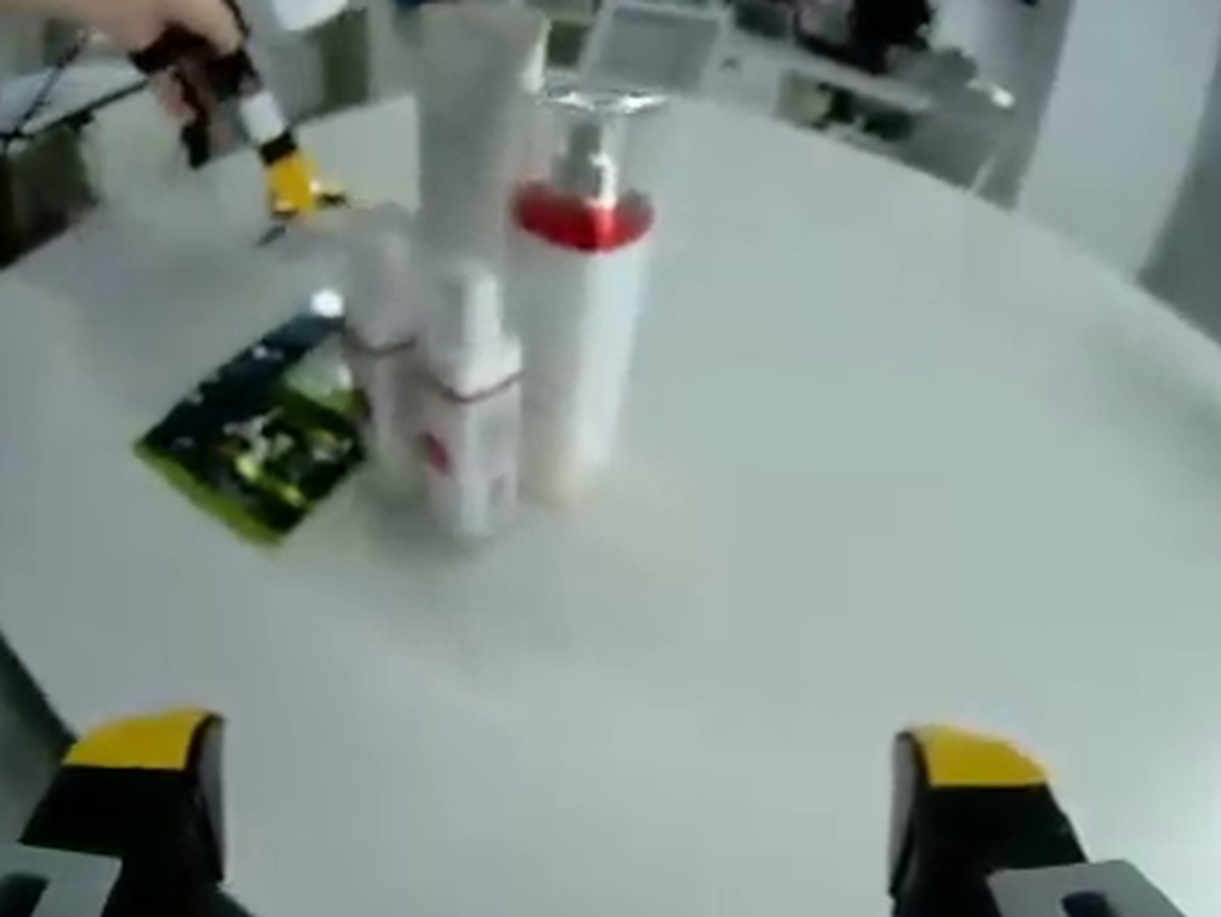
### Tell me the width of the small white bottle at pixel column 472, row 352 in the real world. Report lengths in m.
My estimate is 0.032 m.

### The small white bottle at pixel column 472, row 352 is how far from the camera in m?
Roughly 0.188 m from the viewpoint.

